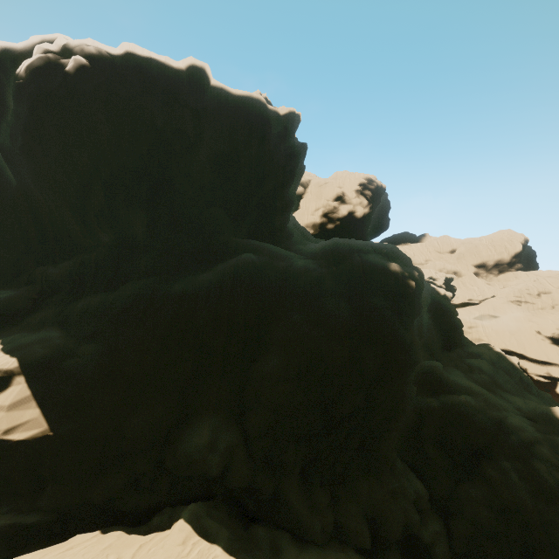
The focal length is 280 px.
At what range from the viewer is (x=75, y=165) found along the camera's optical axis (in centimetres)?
2336

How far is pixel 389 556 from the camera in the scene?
19.2 metres

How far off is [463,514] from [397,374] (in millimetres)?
11466

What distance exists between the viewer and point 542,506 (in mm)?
18547

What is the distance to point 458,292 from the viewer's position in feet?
220

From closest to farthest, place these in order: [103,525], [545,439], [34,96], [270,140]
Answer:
[103,525] → [34,96] → [545,439] → [270,140]

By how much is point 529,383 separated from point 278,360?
112 feet

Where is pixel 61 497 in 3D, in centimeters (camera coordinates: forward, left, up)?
(1656, 1291, -1291)

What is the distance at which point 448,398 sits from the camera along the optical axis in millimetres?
26359

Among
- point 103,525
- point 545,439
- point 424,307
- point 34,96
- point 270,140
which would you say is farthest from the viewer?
point 270,140

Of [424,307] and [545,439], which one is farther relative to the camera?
[424,307]

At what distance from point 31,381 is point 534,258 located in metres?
107

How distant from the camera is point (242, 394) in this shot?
22.3 m

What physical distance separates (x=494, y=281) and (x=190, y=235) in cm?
7556

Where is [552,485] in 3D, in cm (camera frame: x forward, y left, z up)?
(1900, -1855, -1398)

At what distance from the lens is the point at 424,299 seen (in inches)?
1156

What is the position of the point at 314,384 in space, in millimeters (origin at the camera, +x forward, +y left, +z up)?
(20016, -2471, -7537)

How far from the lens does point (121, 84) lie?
23.1 meters

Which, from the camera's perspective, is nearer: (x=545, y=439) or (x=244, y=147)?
(x=545, y=439)

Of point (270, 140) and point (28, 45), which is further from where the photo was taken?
point (270, 140)

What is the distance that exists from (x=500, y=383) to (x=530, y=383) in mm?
7058

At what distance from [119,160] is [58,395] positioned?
18.9 metres

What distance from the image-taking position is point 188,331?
24.3m
